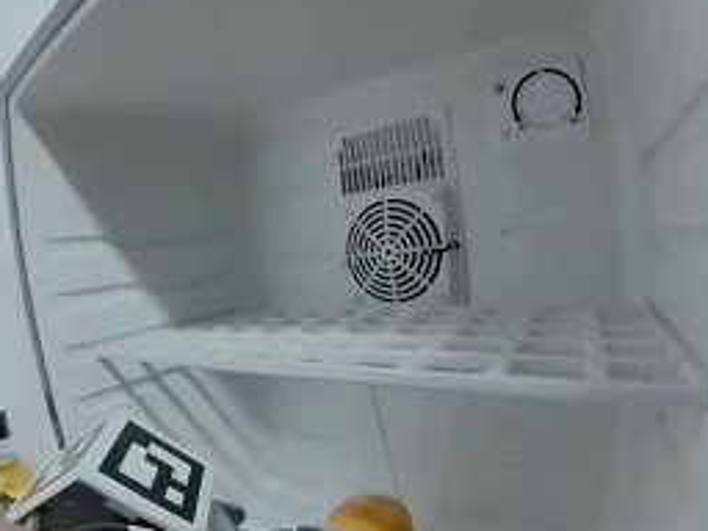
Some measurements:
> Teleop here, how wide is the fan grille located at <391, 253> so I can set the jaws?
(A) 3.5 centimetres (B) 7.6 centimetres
(B)
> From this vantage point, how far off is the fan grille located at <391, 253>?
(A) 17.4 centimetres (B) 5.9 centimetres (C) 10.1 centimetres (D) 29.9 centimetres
(D)
